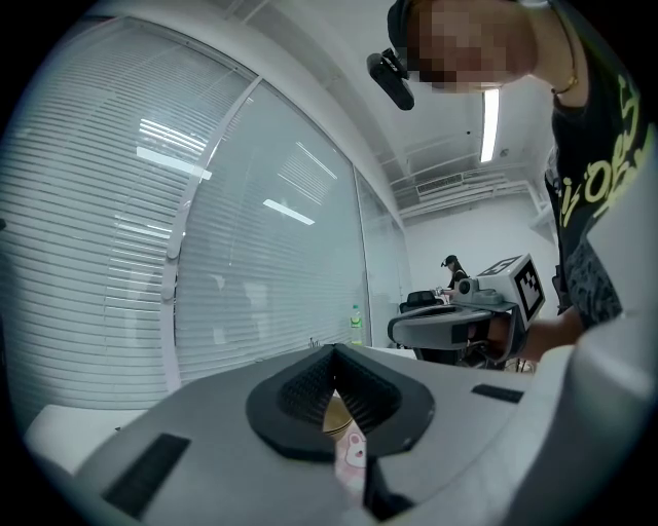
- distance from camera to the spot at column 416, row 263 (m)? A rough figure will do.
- Approx. 2.97m.
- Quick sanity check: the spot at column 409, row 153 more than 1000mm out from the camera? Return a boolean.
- True
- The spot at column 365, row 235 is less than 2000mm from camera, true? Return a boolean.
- True
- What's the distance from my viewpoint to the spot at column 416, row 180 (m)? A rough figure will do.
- Approx. 2.85m.
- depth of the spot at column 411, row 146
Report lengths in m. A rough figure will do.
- Approx. 2.09m.
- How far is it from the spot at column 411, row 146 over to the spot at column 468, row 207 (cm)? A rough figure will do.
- Approx. 184cm.
